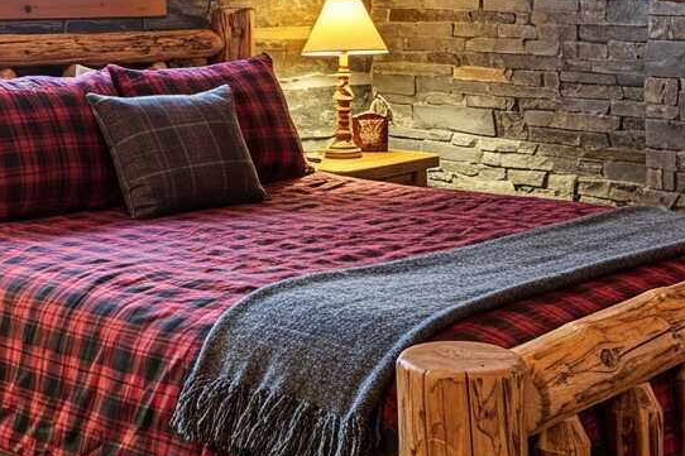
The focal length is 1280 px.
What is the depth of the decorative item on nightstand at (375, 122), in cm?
500.4
